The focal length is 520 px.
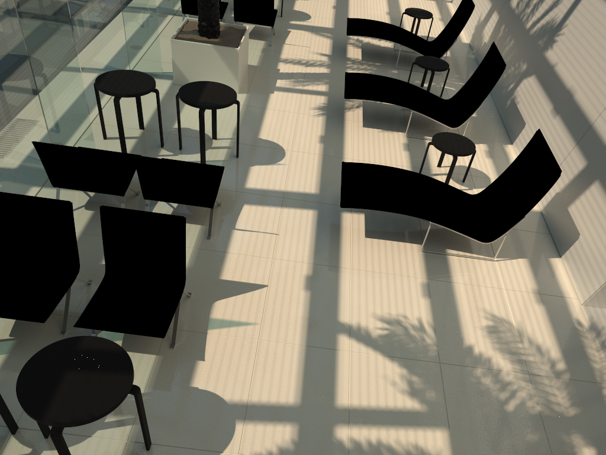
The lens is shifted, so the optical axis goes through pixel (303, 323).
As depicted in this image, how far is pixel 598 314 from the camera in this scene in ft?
17.5

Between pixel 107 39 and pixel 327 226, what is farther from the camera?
pixel 107 39

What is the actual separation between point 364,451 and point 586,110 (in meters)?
5.16

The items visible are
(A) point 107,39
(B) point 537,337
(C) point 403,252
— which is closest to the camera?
(B) point 537,337

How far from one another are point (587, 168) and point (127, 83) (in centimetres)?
541

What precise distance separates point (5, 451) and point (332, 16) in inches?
423

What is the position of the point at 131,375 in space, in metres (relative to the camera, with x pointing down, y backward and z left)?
(0.33, -3.26, 1.09)

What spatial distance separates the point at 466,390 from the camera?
176 inches

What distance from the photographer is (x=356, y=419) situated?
13.6ft

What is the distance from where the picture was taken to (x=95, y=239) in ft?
17.3

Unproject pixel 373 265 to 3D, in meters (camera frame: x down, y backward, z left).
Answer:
(-0.61, -5.48, -0.75)

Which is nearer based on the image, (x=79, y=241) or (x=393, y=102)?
(x=79, y=241)

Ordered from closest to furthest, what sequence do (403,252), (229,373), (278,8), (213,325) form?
1. (229,373)
2. (213,325)
3. (403,252)
4. (278,8)

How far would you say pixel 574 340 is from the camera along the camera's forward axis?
5035 mm

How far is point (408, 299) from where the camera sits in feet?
17.0

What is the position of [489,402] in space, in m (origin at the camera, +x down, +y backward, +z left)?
(0.67, -4.40, -1.59)

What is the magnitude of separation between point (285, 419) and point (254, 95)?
580cm

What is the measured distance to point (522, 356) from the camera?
15.8ft

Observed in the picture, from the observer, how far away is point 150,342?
4.44 meters

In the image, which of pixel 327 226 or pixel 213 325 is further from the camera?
pixel 327 226

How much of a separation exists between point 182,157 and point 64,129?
4.51 ft

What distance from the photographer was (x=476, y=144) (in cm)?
765

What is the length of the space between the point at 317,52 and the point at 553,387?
25.0ft
